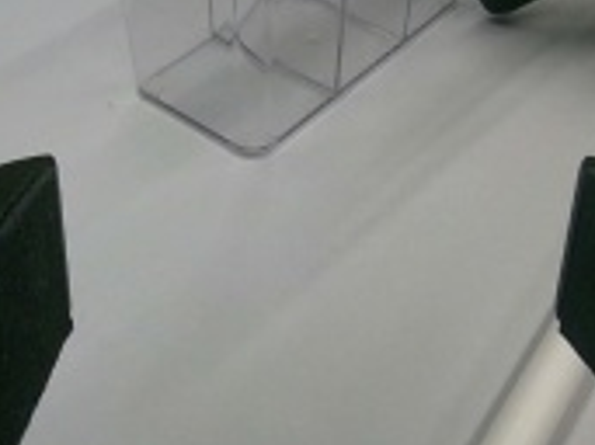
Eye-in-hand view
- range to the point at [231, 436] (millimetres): 178
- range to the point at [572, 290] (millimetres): 111
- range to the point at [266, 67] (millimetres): 223
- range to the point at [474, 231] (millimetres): 224
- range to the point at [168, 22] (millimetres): 229
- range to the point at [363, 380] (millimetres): 189
